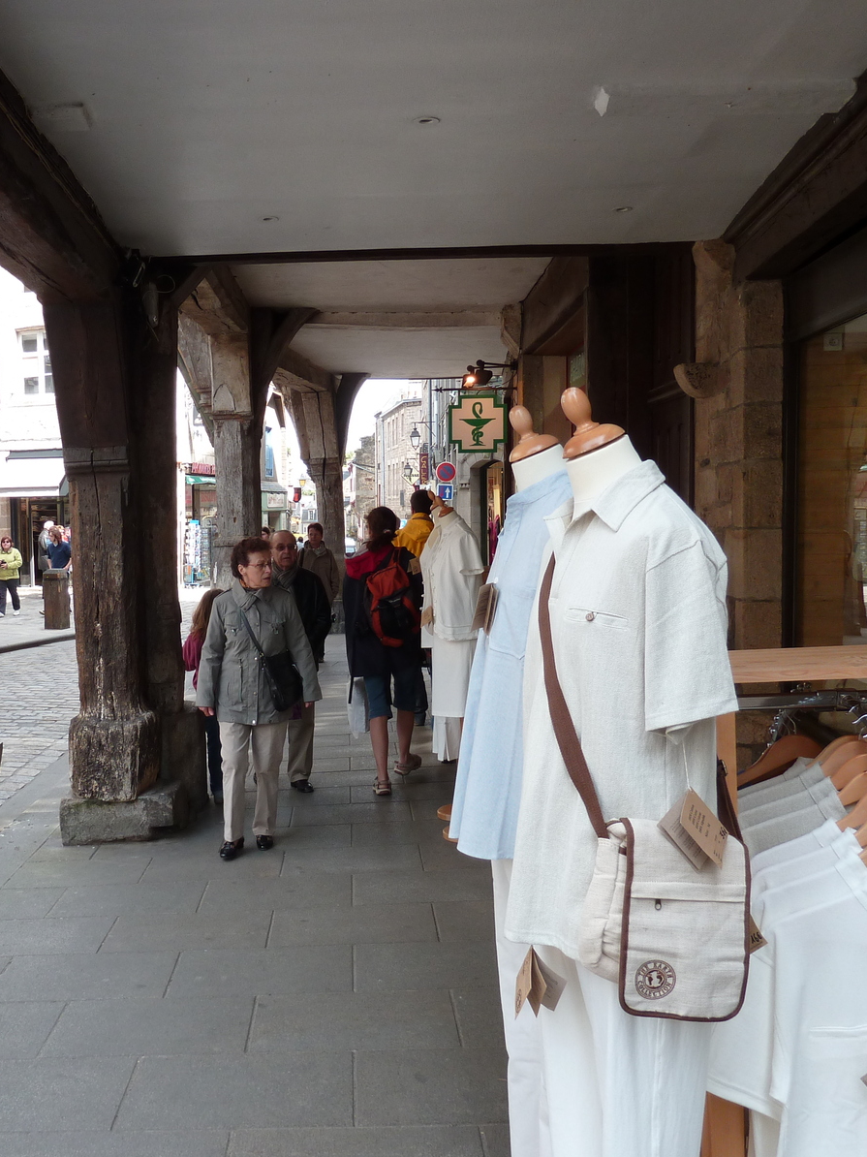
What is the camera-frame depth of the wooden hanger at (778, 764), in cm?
261.7
